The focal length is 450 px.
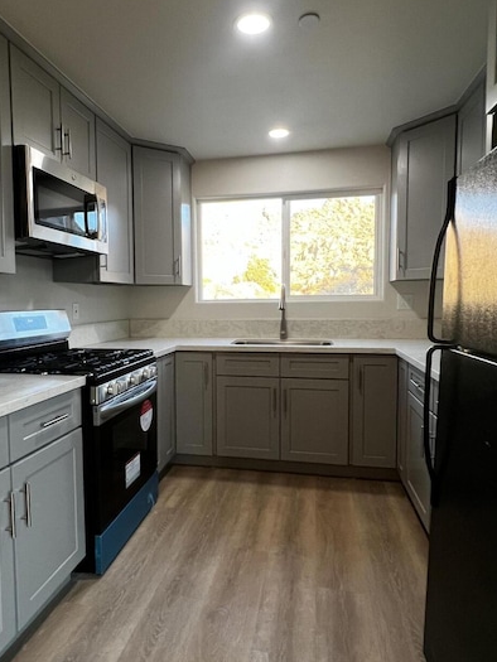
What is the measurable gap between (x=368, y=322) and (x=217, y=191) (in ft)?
5.42

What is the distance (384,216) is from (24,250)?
8.71 ft

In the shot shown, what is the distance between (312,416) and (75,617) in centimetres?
190

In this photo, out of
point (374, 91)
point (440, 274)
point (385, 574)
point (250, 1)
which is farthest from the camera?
point (440, 274)

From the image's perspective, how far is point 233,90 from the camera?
251 centimetres

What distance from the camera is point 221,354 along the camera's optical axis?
3.21m

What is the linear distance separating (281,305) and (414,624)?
2415 mm

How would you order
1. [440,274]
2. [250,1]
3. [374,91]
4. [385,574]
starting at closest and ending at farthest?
1. [250,1]
2. [385,574]
3. [374,91]
4. [440,274]

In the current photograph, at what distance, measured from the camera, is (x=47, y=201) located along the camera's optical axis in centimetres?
209

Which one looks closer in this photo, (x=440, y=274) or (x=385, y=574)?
(x=385, y=574)

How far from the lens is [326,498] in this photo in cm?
286

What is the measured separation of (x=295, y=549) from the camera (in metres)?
2.27

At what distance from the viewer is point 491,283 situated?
1118 millimetres

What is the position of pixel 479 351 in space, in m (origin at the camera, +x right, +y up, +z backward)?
(0.58, -0.05, -1.20)

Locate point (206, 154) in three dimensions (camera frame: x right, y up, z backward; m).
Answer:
(-0.36, 1.44, -3.62)

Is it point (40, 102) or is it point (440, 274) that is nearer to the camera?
point (40, 102)

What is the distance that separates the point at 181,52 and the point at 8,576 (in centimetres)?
229

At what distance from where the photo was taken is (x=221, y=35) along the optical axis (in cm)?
199

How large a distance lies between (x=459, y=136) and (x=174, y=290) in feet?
7.63

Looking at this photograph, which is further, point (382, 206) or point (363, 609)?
point (382, 206)

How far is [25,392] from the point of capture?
149 centimetres

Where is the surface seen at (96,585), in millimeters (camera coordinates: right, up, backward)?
(-669, -1111, -1891)

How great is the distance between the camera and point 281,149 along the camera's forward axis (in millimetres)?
3582
